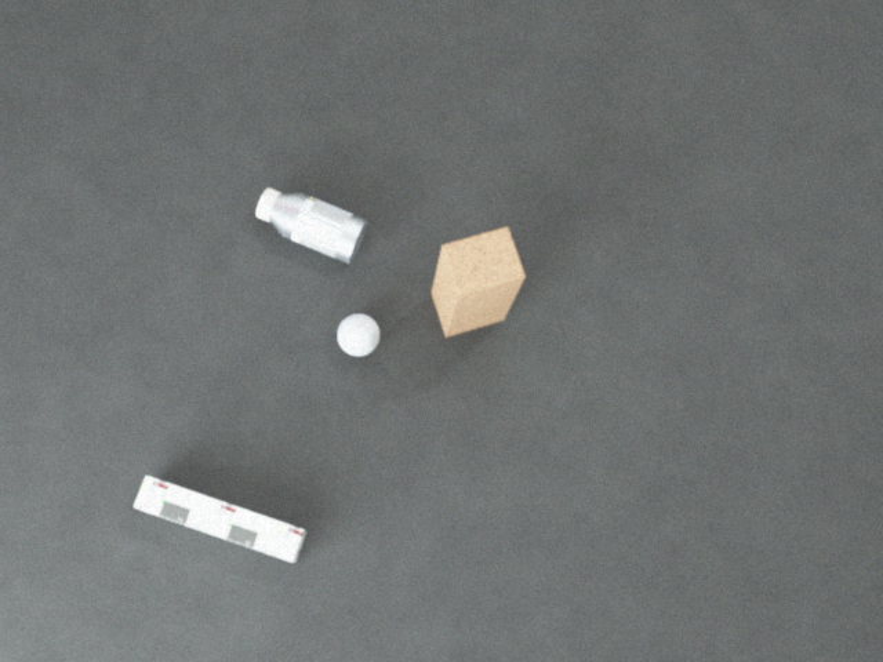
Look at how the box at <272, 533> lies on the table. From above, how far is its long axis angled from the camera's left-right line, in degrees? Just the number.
18
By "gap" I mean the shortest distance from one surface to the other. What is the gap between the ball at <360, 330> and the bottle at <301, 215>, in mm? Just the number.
52
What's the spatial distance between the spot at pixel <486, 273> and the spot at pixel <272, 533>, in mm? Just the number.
302
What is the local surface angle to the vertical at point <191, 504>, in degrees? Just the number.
90
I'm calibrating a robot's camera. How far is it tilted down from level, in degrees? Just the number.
76
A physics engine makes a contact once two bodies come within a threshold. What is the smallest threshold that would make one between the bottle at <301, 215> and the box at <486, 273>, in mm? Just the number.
84
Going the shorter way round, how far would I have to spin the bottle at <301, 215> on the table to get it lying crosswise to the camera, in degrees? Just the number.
22
